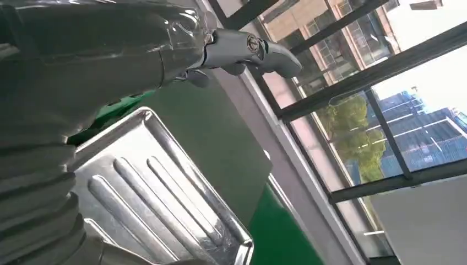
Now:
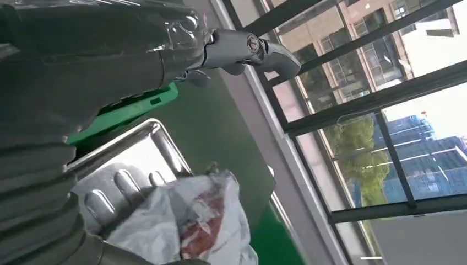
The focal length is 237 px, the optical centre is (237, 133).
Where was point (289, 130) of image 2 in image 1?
[283, 116]
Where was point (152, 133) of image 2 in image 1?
[145, 120]
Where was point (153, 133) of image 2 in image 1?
[146, 120]
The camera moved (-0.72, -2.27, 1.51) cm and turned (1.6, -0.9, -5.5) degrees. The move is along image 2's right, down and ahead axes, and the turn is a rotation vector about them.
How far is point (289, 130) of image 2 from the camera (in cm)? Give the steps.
Match in image 1: (283, 116)
Lens distortion: small
Without the rotation = (283, 116) rotated by (-1.6, 0.9, 5.5) degrees = (288, 127)
Disparity in y = 127 - 130 = -3 px, too small to triangulate
Depth: about 239.5 cm
